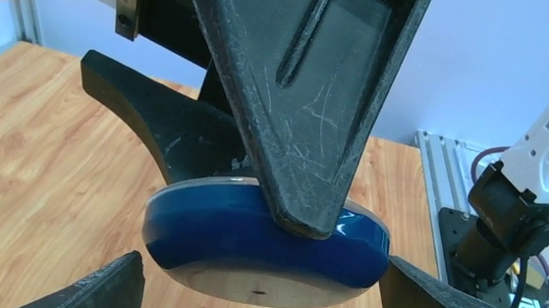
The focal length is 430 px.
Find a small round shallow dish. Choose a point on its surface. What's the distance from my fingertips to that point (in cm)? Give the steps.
Where the fingertips would meet: pixel (261, 262), depth ≈ 14.9 cm
Small round shallow dish: pixel (219, 245), depth ≈ 10.0 cm
Ahead = object depth - fingertip depth = 10.0 - 14.9 = -4.9 cm
Right of the fingertips ≈ -1.0 cm
Down from the fingertips ≈ -1.0 cm
Distance = √(ahead² + right² + down²) = √((-4.9)² + (-1.0)² + (-1.0)²) = 5.1 cm
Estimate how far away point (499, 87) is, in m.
0.692
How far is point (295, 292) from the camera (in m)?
0.119
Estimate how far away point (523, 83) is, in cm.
68.1
